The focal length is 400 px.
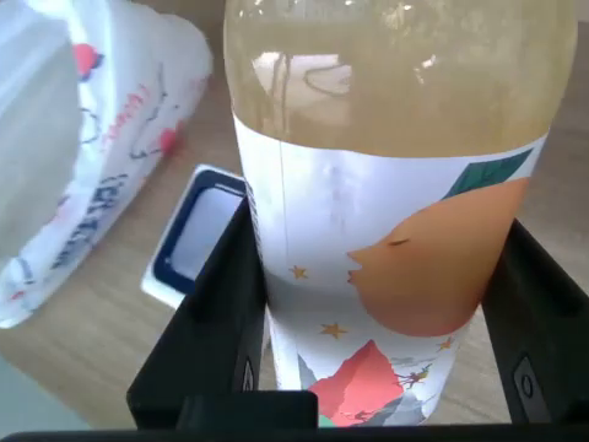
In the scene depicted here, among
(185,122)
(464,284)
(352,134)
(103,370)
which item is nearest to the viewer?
(352,134)

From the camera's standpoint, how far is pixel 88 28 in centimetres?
34.0

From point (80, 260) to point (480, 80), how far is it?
0.403m

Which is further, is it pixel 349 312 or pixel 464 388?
pixel 464 388

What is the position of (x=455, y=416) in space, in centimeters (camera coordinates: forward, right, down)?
(24.4, 10.2, 12.4)

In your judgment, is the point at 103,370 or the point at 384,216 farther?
the point at 103,370

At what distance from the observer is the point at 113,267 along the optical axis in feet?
1.271

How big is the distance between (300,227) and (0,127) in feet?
1.549

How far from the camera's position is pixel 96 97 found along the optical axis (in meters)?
0.352

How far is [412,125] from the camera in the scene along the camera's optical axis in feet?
0.204

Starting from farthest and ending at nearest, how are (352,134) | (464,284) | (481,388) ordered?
1. (481,388)
2. (464,284)
3. (352,134)

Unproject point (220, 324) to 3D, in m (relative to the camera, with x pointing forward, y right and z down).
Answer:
(0.080, -0.014, 0.020)

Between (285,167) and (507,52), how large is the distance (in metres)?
0.040

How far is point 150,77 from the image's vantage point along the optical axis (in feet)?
1.212

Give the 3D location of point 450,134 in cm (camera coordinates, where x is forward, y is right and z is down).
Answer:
(6.2, 2.5, -1.4)

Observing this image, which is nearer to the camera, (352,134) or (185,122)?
(352,134)

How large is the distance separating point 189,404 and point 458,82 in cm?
6.4

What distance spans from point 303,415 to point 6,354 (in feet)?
1.374

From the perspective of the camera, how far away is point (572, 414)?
6.1cm

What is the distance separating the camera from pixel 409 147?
0.063 meters

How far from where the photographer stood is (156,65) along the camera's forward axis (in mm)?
372

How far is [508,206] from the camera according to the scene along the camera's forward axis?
2.98 inches
